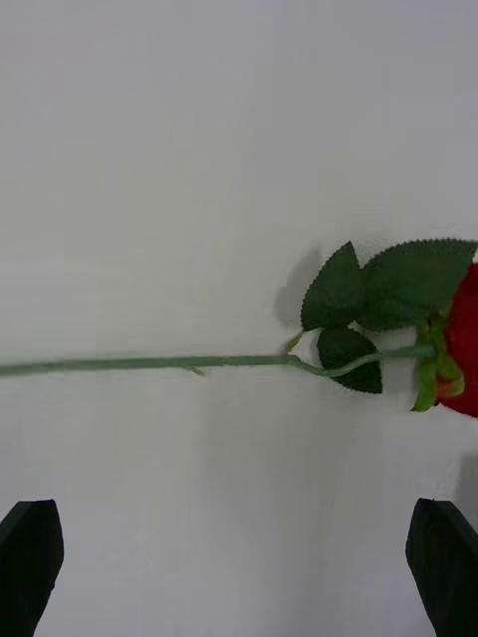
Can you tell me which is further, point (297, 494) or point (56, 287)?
point (297, 494)

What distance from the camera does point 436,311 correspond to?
211 millimetres

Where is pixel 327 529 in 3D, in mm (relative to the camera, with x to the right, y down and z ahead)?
(62, 145, 268)

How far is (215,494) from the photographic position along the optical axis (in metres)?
0.250

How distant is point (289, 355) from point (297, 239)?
0.233 ft

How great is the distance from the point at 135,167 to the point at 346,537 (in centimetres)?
27.7

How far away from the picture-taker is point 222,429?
9.60 inches

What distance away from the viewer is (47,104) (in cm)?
20.1

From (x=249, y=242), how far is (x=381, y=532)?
224 mm

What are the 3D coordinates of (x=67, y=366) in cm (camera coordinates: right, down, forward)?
(-9.7, 2.8, 22.3)

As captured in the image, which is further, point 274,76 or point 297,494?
point 297,494

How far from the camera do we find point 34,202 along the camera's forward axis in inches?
8.15

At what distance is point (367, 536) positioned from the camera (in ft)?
0.898

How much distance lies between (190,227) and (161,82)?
0.078 m

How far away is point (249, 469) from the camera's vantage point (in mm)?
251

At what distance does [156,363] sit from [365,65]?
21.1cm

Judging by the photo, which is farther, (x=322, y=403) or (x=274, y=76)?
(x=322, y=403)

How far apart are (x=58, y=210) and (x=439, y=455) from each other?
29.1 centimetres

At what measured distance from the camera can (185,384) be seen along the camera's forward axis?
0.773 ft

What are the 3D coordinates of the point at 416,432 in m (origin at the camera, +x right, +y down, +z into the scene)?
(0.123, 0.078, 0.266)

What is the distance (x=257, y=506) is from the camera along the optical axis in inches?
10.09
